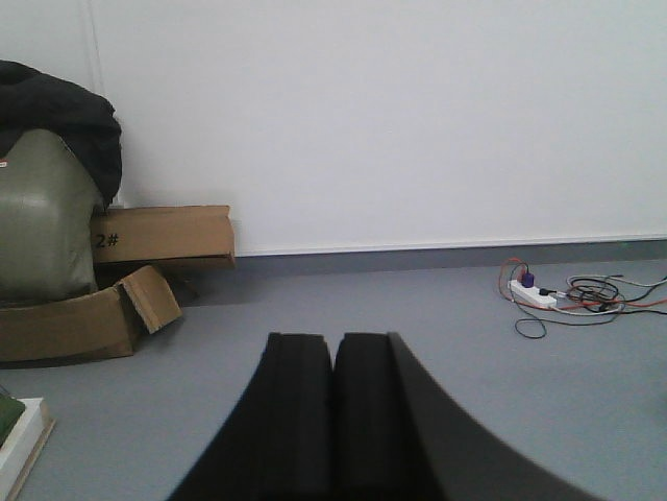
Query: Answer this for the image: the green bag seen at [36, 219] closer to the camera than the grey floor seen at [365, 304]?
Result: yes
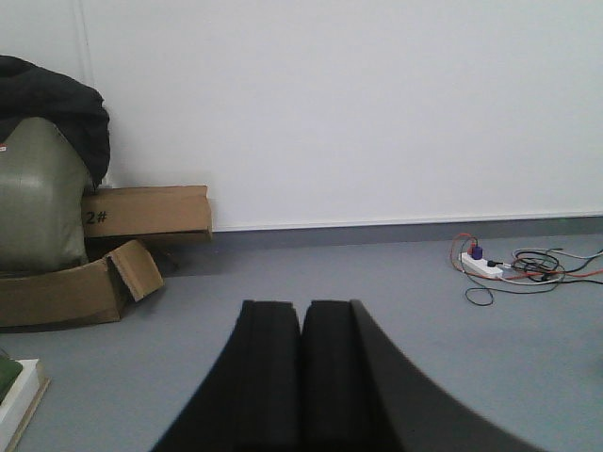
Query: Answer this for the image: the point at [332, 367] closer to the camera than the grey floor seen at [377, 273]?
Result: yes
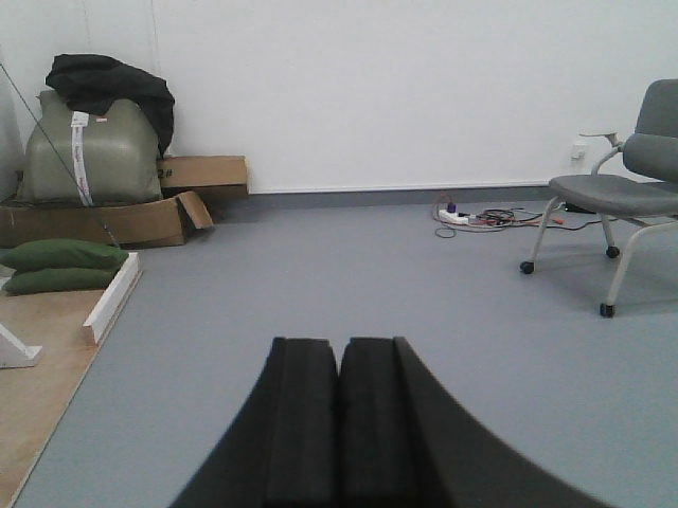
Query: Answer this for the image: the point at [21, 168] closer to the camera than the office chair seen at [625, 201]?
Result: no
